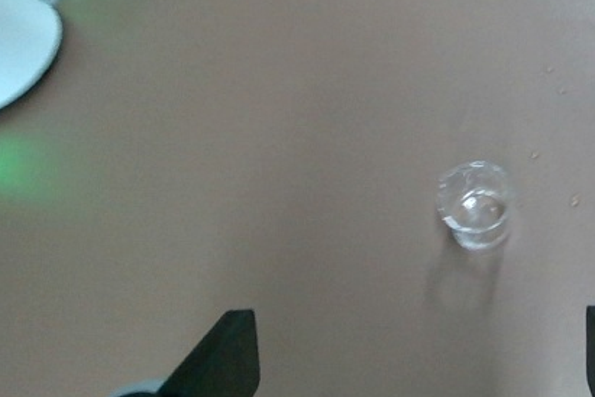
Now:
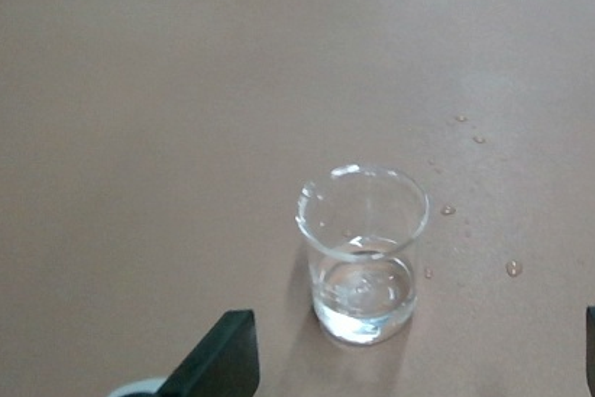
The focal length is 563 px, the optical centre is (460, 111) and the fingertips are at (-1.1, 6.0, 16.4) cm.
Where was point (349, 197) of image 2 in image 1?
[464, 182]
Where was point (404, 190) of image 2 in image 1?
[500, 180]
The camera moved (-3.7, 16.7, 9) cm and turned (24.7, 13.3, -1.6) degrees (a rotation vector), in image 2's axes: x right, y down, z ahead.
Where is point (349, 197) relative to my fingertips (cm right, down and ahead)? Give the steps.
Same point in image 1: (464, 182)
Lens distortion: small
Corrected for the turn = (464, 182) rotated by (-24.7, -13.3, 1.6) degrees = (312, 467)
Parallax in y = 467 - 197 = 270 px
Pixels from centre = 467 - 111 = 356 px
Depth = (focal length * move down - pixels from centre * move ahead) / parallax = (563 * 16.7 - 356 * 9) / 270 = (9402.1 - 3204) / 270 = 6198.1 / 270 = 23.0 cm
Right of the camera = (x - centre x) * depth / focal length = (349 - 460) * 23.0 / 563 = -4.5 cm
Down from the camera = (y - centre y) * depth / focal length = (197 - 111) * 23.0 / 563 = 3.5 cm
Offset = (right, down, depth) - fingertips = (-4.5, 3.5, 23.0) - (-1.1, 6.0, 16.4) = (-3.4, -2.5, 6.6) cm
Would the fingertips close on that exact spot? no
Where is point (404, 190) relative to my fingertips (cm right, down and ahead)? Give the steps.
Same point in image 1: (500, 180)
Lens distortion: small
Corrected for the turn = (500, 180) rotated by (-24.7, -13.3, 1.6) degrees = (356, 462)
Parallax in y = 462 - 190 = 272 px
Pixels from centre = 462 - 111 = 351 px
Depth = (focal length * move down - pixels from centre * move ahead) / parallax = (563 * 16.7 - 351 * 9) / 272 = (9402.1 - 3159) / 272 = 6243.1 / 272 = 23.0 cm
Right of the camera = (x - centre x) * depth / focal length = (404 - 460) * 23.0 / 563 = -2.3 cm
Down from the camera = (y - centre y) * depth / focal length = (190 - 111) * 23.0 / 563 = 3.2 cm
Offset = (right, down, depth) - fingertips = (-2.3, 3.2, 23.0) - (-1.1, 6.0, 16.4) = (-1.2, -2.8, 6.6) cm
Would the fingertips close on that exact spot? no
